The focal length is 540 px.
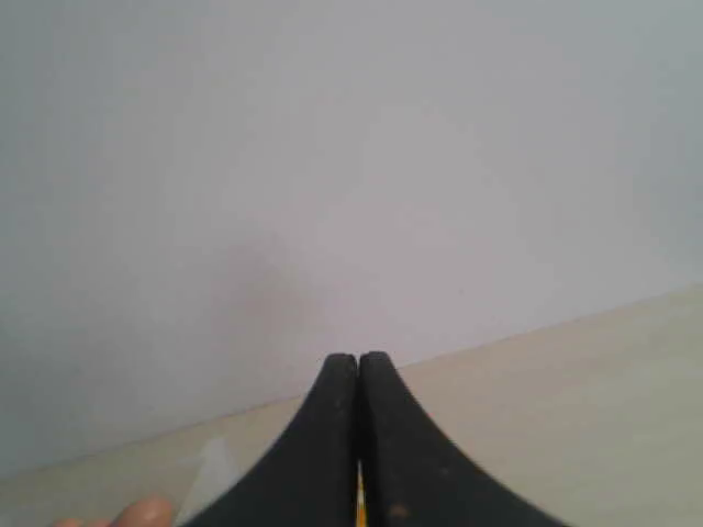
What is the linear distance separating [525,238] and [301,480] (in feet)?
2.142

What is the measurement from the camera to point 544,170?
0.660m

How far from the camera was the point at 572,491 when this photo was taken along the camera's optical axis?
1.401 ft

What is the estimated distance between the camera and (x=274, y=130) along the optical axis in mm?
649

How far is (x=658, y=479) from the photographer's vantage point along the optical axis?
0.415 m

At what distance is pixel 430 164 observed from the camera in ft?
2.160

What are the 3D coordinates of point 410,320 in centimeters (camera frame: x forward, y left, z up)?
(71.2, -7.9, -10.2)

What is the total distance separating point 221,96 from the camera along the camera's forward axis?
0.638 metres

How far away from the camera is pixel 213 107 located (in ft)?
2.106

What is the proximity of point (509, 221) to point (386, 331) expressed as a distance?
21.2cm

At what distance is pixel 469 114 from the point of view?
643 mm

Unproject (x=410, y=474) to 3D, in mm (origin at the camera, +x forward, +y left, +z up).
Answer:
(72, -8, -31)

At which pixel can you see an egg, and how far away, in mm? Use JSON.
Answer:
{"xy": [140, 511], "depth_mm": 496}

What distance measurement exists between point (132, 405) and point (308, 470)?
760 millimetres

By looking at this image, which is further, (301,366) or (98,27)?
(301,366)

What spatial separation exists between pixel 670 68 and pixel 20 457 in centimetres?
98.1

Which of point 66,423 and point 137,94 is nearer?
point 137,94
